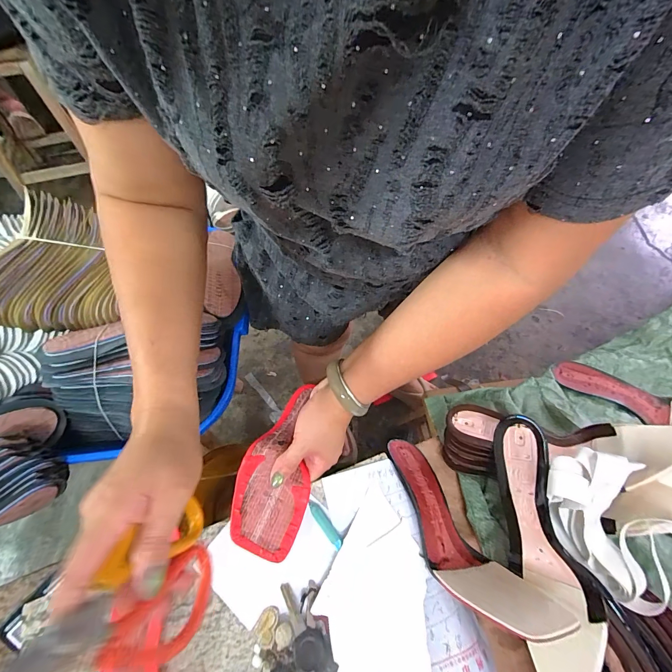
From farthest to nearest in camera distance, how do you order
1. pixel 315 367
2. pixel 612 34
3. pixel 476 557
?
pixel 315 367, pixel 476 557, pixel 612 34

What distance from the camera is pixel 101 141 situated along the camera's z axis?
250 millimetres

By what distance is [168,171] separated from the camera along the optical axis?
0.924 ft

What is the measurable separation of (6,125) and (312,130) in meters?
2.23

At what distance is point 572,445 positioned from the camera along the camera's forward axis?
38.1 centimetres

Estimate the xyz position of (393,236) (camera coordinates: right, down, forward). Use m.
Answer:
(0.041, -0.071, 0.238)

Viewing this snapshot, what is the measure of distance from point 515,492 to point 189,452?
32.2 centimetres

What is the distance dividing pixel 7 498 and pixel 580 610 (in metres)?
0.71

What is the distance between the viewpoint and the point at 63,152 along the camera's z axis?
180.3 cm

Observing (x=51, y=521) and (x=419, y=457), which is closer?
(x=419, y=457)

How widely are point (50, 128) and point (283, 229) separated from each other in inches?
91.30

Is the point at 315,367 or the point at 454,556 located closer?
the point at 454,556

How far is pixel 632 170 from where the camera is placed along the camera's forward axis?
17.7 centimetres

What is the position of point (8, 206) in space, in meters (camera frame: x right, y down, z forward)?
(-1.596, -0.628, 1.629)

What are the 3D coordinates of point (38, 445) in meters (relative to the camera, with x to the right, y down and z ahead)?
(-0.445, 0.164, 0.500)

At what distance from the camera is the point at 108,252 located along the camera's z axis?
307 mm

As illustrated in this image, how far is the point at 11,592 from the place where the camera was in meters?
0.56

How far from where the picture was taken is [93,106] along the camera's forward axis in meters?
0.22

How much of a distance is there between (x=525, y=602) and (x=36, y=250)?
0.76m

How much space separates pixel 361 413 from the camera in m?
0.37

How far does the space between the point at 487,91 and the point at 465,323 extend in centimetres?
18.4

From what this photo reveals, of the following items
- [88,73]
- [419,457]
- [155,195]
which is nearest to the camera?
[88,73]

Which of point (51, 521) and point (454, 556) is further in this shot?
point (51, 521)
